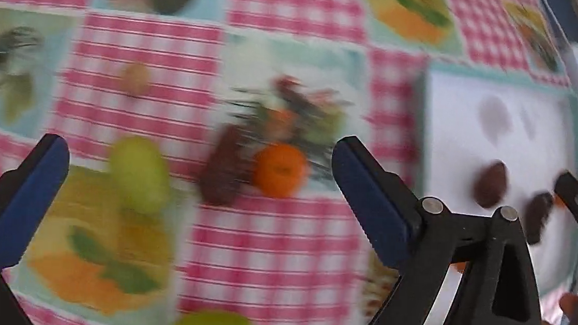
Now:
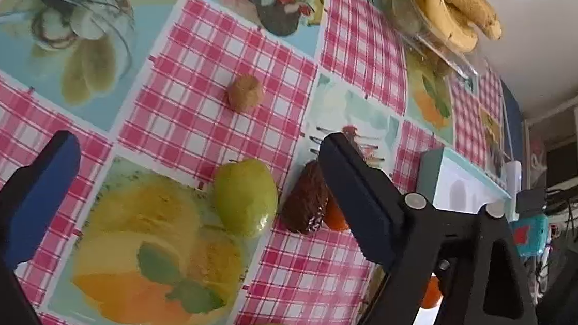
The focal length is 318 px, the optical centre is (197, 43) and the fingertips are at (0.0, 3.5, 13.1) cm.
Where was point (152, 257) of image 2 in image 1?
[81, 239]
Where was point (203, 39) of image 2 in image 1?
[100, 43]
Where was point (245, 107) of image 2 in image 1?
[145, 90]
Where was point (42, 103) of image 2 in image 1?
out of view
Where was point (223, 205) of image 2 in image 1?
[119, 184]
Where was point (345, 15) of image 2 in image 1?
out of view
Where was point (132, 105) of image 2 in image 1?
[48, 115]
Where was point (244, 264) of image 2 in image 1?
[170, 244]
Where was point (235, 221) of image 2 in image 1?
[129, 196]
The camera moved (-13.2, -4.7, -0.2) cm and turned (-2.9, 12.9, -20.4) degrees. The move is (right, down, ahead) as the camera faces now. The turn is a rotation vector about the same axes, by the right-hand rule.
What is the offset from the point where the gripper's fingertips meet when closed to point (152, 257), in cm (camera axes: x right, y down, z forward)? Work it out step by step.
Match in image 1: (81, 239)
Lens distortion: too large to triangulate
Depth by eye ≈ 16.1 cm
Right of the camera ≈ -2.8 cm
Down from the camera ≈ 13.1 cm
Offset = (right, down, depth) − fingertips = (-2.8, 13.1, 16.1) − (0.0, 3.5, 13.1) = (-2.8, 9.6, 3.0) cm
If I closed now, would that point be between the fingertips? no
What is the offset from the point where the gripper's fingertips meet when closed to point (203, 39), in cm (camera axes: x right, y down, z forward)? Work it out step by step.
Match in image 1: (100, 43)
Lens distortion: small
With the camera's turn undone = (100, 43) rotated by (2.9, -12.9, 20.4) degrees = (25, -25)
Parallax in x = 25 − 203 = -178 px
Pixels from centre = 25 − 197 = -172 px
Depth = (focal length × move right − pixels from centre × move ahead) / parallax = (318 × (-13.2) − (-172) × (-0.2)) / (-178) = (-4197.6 − 34.4) / (-178) = -4232 / (-178) = 23.8 cm
Right of the camera = (x − centre x) × depth / focal length = (203 − 197) × 23.8 / 318 = 0.4 cm
Down from the camera = (y − centre y) × depth / focal length = (39 − 43) × 23.8 / 318 = -0.3 cm
Offset = (right, down, depth) − fingertips = (0.4, -0.3, 23.8) − (0.0, 3.5, 13.1) = (0.4, -3.8, 10.7) cm
If I closed now, would that point be between the fingertips? no
